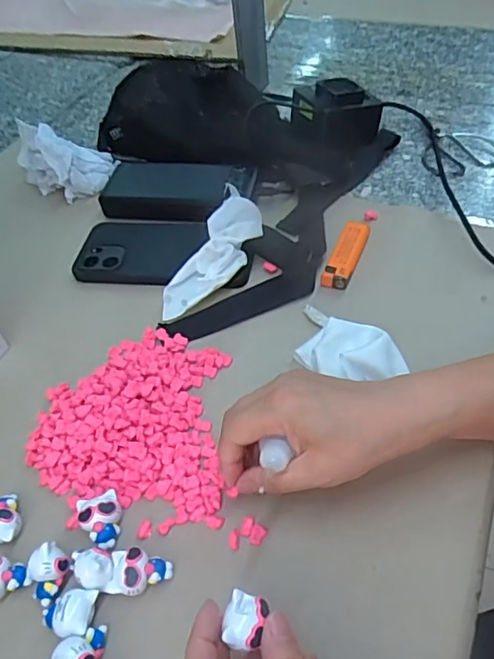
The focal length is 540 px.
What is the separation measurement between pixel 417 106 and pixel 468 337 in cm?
38.4

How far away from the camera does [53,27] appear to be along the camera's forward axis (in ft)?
3.65

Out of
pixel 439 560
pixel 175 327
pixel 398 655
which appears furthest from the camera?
pixel 175 327

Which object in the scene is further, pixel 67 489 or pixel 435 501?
pixel 67 489

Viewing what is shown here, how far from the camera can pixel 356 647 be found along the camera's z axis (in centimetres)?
28.1

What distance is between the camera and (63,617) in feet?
0.95

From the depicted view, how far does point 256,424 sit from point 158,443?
0.10m

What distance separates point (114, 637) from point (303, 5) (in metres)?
1.00

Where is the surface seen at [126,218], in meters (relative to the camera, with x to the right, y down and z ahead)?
(-0.122, -0.110, 0.572)

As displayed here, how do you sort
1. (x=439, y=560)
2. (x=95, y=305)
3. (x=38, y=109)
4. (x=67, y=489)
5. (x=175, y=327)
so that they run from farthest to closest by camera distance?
(x=38, y=109)
(x=95, y=305)
(x=175, y=327)
(x=67, y=489)
(x=439, y=560)

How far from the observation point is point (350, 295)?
467 millimetres

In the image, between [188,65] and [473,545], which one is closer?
[473,545]

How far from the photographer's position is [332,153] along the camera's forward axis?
0.59 meters

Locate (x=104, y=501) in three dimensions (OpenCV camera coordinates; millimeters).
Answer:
(-89, 109, 338)

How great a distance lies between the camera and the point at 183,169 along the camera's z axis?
0.59m

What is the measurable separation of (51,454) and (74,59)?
72.5cm

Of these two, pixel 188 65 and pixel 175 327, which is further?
pixel 188 65

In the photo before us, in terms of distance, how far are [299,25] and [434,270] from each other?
619 millimetres

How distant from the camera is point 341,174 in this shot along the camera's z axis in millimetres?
586

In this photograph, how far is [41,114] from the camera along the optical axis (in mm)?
774

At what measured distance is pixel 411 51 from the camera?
2.664 feet

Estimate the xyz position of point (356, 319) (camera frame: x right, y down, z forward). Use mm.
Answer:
(89, -7, 440)

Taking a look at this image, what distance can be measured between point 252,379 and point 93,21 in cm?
87.2
